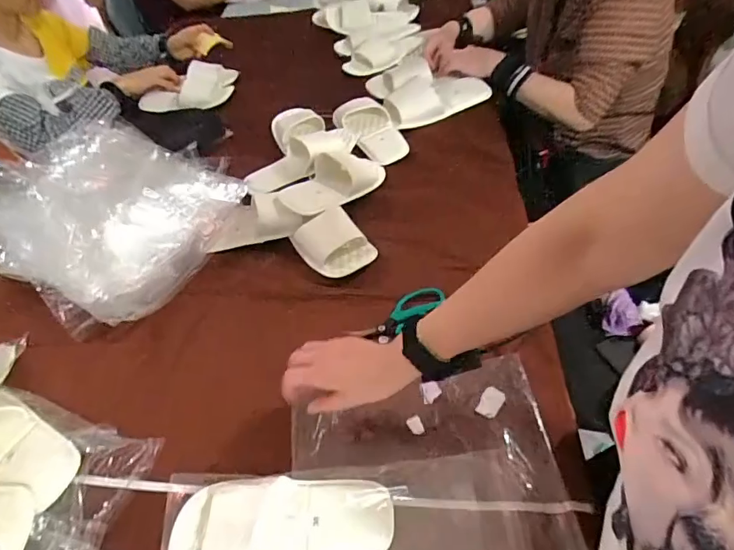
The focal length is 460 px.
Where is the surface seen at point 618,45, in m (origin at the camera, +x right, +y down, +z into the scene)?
(0.483, -0.443, 0.896)

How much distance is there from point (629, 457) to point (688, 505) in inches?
1.79

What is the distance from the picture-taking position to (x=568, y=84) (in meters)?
0.977

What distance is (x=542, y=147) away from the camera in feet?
3.526

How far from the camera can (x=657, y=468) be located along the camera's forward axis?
10.71 inches

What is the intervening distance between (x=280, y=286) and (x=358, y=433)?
0.252 metres

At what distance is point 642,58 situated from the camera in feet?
3.068

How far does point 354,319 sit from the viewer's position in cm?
66.4

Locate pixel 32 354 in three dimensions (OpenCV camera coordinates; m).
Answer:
(-0.496, 0.118, 0.664)

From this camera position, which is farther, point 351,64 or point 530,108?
point 351,64

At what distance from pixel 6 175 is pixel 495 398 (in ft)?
2.852

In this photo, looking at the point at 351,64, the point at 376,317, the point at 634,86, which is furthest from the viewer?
the point at 351,64

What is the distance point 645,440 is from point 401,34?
47.77 inches

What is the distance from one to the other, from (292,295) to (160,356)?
20.4 cm

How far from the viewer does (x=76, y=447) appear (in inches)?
21.91

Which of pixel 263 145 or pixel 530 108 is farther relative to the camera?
pixel 263 145

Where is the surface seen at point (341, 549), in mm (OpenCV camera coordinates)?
(-26, 280, 466)

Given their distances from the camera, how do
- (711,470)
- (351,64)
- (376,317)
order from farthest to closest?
(351,64) → (376,317) → (711,470)

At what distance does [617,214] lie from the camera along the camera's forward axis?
35.0 cm

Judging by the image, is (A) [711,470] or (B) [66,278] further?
(B) [66,278]

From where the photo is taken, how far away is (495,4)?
4.040ft

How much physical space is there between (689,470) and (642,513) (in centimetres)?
5.8

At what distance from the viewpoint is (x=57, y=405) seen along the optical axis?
23.66 inches
